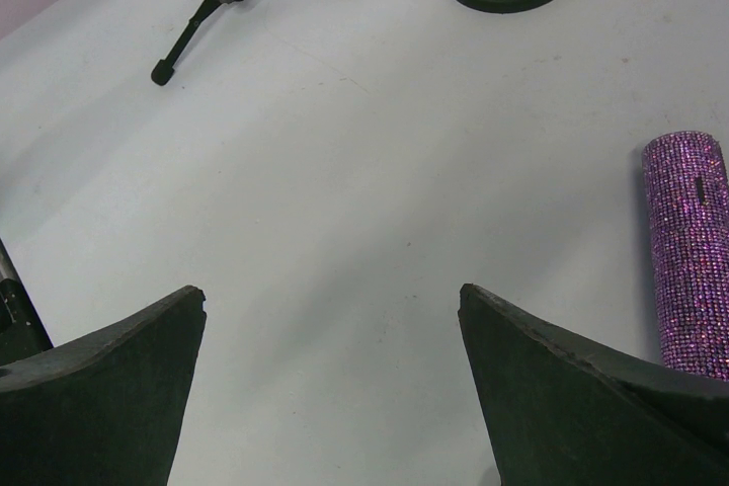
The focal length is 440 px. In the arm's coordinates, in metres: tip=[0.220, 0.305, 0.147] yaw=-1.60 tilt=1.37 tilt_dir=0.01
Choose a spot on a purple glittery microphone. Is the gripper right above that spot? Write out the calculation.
Purple glittery microphone: pixel (706, 303)
Where the gripper would land: (378, 372)
Gap right in the picture ~ 0.168 m
Gap up in the picture ~ 0.018 m
Picture right, in the arm's axes = (cos(yaw), sin(yaw)) = (cos(-1.60), sin(-1.60)) = (-0.029, -1.000)
Picture up, in the arm's axes = (-sin(yaw), cos(yaw)) = (1.000, -0.029)
Move = gap right * picture right + gap up * picture up = 0.168 * (-0.029, -1.000) + 0.018 * (1.000, -0.029) = (0.013, -0.169) m
New position = tip + move = (0.220, 0.305) + (0.013, -0.169) = (0.233, 0.136) m
Distance to move = sqrt(0.013**2 + (-0.169)**2) = 0.169 m
Lined up (within 0.02 m)? 0.169 >= 0.02, so no
